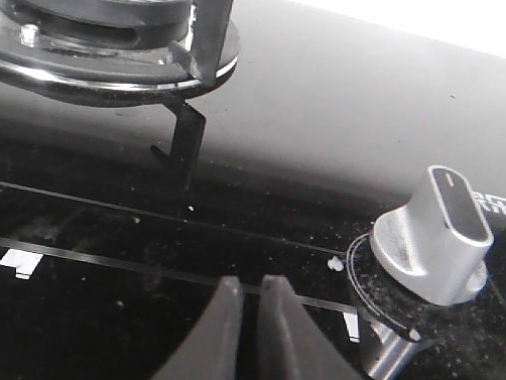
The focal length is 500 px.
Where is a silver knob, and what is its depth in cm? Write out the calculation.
Position in the image: (431, 242)
Edges: (401, 283), (477, 206)
Apparent size = √((477 − 401)² + (283 − 206)²) = 108 px
Actual size ≈ 3.7 cm
Depth = focal length × actual size / apparent size = 500 × 3.7 / 108 = 17.1 cm
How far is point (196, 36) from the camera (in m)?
0.251
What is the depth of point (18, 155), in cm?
19.5
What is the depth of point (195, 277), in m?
0.166
